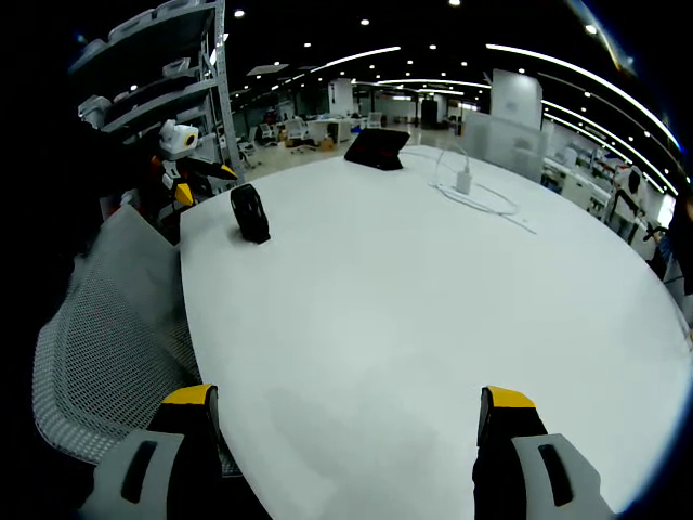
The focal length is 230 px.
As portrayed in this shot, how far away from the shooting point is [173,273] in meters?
0.32

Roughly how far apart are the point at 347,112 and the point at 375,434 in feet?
20.56

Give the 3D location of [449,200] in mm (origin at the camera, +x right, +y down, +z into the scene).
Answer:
(204, -151, 414)

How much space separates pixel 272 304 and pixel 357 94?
639.4cm

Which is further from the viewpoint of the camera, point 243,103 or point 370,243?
point 243,103

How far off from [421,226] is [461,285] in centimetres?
13.1

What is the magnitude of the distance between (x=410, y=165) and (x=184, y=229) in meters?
0.63

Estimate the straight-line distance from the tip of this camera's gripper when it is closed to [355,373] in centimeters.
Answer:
6.2

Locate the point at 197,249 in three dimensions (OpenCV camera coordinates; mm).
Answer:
(-274, -47, 350)

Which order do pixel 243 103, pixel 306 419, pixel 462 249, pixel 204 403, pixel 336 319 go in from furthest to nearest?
pixel 243 103, pixel 462 249, pixel 336 319, pixel 306 419, pixel 204 403

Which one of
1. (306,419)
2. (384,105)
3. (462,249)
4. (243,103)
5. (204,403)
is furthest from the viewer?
(384,105)

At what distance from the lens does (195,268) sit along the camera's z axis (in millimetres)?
308

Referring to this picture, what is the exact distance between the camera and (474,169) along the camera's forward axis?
1.951 ft

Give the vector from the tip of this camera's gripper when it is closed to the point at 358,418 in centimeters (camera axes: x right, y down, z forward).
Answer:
(0.4, 4.9, 2.8)

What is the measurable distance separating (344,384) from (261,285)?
159mm

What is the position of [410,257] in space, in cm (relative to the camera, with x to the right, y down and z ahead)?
(8.1, -2.4, 29.1)

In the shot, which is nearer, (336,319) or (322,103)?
(336,319)

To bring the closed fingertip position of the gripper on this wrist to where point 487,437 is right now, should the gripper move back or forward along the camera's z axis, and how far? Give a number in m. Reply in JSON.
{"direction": "back", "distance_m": 0.064}

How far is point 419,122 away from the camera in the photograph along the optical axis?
4.60m

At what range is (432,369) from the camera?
0.586 ft

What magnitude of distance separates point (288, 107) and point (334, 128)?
1.99m

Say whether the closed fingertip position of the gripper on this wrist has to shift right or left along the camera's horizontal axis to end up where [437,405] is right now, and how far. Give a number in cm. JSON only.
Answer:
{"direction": "right", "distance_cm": 6.8}

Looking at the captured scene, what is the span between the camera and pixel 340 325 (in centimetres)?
22.1

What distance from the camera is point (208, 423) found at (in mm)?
68

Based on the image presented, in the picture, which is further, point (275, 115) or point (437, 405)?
point (275, 115)

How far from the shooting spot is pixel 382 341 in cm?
20.4

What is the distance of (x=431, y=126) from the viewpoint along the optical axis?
4.49 meters
